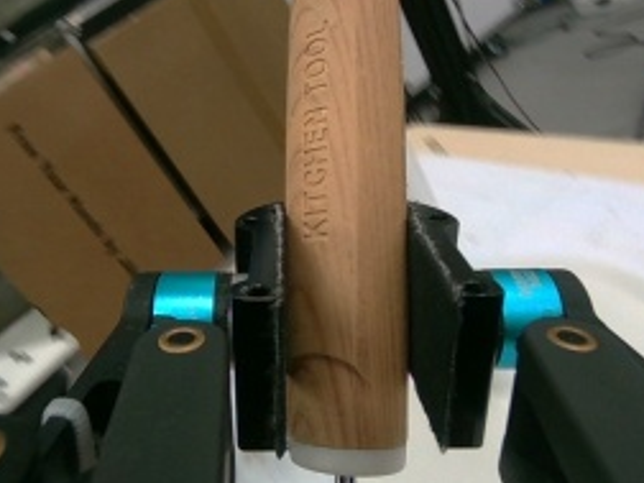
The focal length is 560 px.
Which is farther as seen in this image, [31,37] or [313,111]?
[31,37]

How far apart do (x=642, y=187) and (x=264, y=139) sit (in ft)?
5.910

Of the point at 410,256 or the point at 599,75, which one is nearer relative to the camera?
the point at 410,256

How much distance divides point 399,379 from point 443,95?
146.1cm

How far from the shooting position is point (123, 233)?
1971 mm

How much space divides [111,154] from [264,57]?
65.8 centimetres

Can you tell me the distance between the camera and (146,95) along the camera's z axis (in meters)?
1.867

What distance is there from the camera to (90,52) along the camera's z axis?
1778 mm

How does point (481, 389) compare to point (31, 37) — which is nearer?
point (481, 389)

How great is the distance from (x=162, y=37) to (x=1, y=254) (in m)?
0.909

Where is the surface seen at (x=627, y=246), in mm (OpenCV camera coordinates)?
(204, 3, 386)

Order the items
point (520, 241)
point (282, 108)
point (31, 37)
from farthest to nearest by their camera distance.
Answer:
1. point (282, 108)
2. point (31, 37)
3. point (520, 241)

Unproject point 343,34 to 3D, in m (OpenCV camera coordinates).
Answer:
(0.004, -0.038, 0.101)

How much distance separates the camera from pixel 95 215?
190.2cm

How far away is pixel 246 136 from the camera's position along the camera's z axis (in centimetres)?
209.0

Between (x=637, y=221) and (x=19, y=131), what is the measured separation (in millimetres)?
1798

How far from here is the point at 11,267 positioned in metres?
1.805

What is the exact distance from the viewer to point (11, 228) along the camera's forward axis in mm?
1770

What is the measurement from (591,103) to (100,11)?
5.492 ft

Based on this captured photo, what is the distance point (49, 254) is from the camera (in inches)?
73.13

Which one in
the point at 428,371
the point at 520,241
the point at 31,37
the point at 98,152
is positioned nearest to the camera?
the point at 428,371

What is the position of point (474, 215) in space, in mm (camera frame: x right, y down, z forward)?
(131, -23, 492)

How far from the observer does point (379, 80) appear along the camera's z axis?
100 mm
